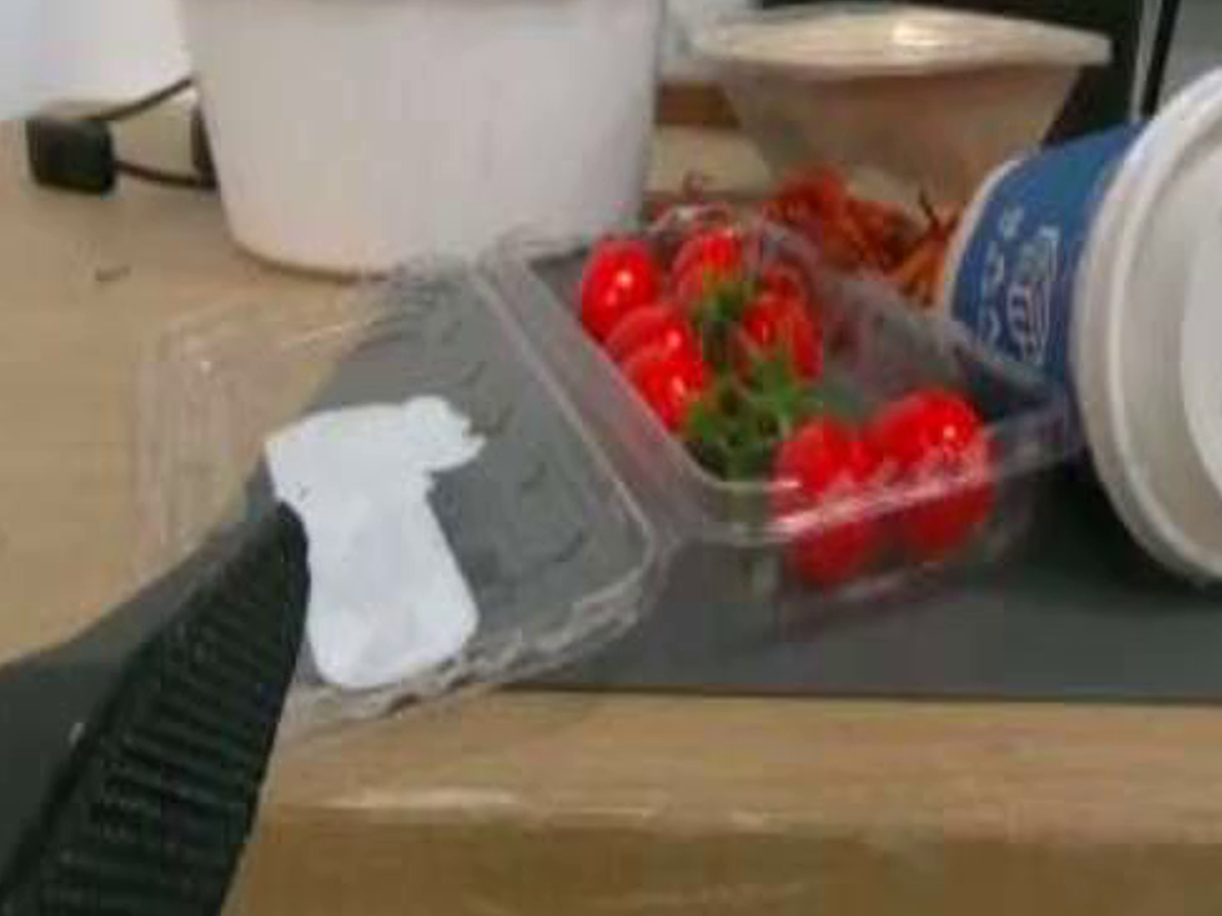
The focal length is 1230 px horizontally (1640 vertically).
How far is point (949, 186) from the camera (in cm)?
50.0
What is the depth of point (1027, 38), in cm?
56.8
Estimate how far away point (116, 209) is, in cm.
58.8
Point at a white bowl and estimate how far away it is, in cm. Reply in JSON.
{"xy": [415, 101], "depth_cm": 45.3}
